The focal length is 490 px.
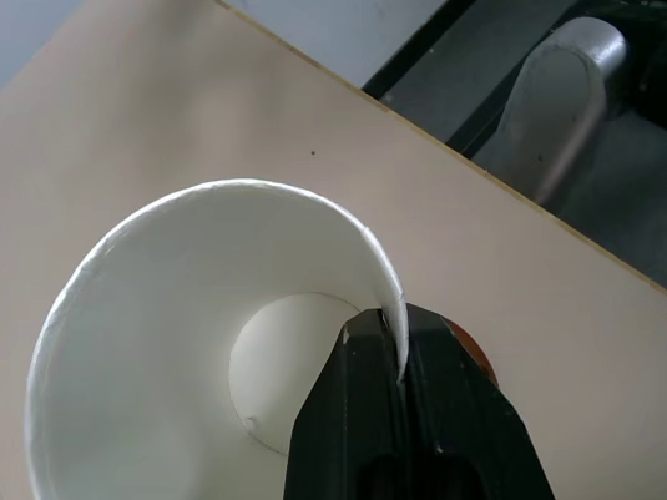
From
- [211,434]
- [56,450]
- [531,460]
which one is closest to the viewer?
[531,460]

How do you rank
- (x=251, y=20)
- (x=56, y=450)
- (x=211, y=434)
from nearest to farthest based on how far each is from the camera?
(x=56, y=450) < (x=211, y=434) < (x=251, y=20)

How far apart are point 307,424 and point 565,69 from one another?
441 millimetres

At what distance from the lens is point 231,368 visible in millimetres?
141

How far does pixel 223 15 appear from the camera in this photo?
40.2 cm

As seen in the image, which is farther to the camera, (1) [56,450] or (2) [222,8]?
(2) [222,8]

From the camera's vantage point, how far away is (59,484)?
0.080 meters

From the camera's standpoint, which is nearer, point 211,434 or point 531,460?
point 531,460

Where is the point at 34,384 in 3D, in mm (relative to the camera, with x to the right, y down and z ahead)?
(-51, 23, 82)

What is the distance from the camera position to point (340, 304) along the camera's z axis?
0.456ft

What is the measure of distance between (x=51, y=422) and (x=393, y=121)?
27.4 centimetres

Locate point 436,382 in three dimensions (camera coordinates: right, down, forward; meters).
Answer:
(0.014, 0.018, 0.066)

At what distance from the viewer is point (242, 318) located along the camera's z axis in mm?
139

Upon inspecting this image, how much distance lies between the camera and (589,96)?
16.39 inches

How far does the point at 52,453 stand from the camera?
0.267 feet

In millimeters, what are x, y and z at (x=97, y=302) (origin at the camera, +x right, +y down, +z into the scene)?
(-43, 10, 89)

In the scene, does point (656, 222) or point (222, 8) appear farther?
point (656, 222)

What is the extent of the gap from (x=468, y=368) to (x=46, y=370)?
0.070m

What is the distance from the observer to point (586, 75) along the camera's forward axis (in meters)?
0.408

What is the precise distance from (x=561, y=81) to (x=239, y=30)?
27.3 cm

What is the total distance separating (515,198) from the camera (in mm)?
275

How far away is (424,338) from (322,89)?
298mm

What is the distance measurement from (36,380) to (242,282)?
0.178ft
